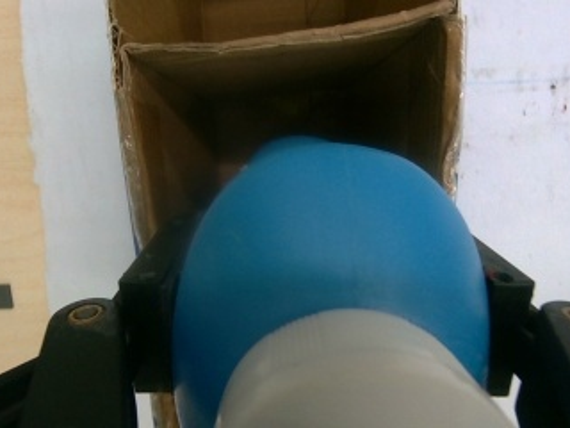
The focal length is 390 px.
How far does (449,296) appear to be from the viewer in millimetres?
72

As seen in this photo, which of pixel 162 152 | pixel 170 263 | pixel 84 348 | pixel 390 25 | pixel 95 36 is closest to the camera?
pixel 84 348

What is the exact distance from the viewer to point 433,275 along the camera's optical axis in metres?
0.072

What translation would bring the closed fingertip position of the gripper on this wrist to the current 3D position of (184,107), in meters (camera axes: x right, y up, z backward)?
(-0.054, 0.059, -0.072)

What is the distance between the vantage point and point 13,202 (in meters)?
0.295

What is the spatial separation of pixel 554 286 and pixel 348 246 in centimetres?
29.0

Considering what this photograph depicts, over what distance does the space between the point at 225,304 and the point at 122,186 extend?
0.805ft

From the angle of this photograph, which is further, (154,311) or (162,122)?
(162,122)

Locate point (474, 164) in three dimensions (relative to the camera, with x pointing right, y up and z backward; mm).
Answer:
(133, 34, -276)

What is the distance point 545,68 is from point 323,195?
274 mm

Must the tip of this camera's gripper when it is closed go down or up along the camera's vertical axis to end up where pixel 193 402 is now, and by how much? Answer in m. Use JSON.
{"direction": "down", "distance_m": 0.027}

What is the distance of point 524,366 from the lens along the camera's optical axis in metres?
0.075

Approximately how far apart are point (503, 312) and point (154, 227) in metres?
0.090

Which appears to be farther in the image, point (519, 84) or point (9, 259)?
point (9, 259)

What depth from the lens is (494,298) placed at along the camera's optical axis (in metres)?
0.078

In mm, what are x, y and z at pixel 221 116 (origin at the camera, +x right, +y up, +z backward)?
(-45, 68, -270)

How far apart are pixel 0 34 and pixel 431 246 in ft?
1.106

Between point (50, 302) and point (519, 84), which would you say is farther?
point (50, 302)

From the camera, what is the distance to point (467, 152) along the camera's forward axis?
275 millimetres

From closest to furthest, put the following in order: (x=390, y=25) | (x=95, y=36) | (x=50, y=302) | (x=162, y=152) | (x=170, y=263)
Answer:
(x=170, y=263), (x=390, y=25), (x=162, y=152), (x=95, y=36), (x=50, y=302)

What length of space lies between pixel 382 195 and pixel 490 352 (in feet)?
0.130

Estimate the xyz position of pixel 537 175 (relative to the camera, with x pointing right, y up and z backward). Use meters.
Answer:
(0.177, 0.027, -0.277)

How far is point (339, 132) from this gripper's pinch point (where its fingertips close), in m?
0.172

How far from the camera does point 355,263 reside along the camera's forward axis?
6.9 cm

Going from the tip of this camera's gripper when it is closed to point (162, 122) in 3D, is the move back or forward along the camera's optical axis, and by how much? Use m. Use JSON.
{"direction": "forward", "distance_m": 0.034}

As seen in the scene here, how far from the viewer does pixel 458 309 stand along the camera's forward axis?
0.073 metres

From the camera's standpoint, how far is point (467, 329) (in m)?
0.073
